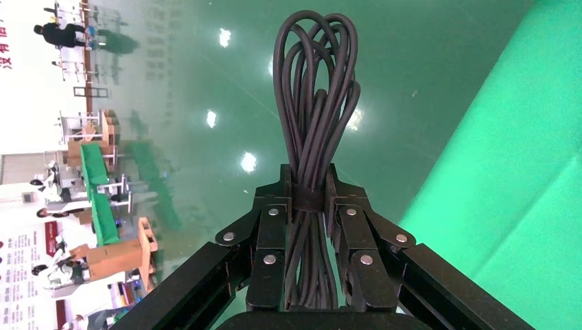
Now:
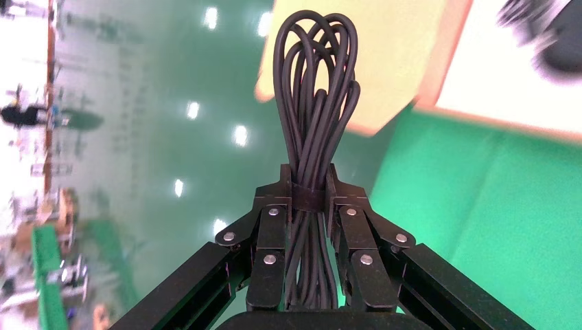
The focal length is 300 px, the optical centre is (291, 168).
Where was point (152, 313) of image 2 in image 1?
on the gripper
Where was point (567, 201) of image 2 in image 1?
out of view
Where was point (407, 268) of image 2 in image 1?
on the gripper
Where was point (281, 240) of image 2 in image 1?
on the gripper
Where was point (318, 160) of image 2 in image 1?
moved
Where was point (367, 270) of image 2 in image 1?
on the gripper
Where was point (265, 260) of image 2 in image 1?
on the gripper
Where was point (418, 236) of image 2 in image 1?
[559, 96]
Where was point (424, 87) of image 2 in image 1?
out of view
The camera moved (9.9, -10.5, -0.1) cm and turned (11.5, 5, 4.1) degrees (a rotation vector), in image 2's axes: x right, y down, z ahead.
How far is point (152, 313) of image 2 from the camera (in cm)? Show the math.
Match in image 1: it moves with the camera, so can't triangulate
Depth by eye ≈ 7.6 cm
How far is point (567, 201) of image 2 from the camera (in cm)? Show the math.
Match in image 1: out of view, so can't triangulate
Depth by eye ≈ 25.1 cm
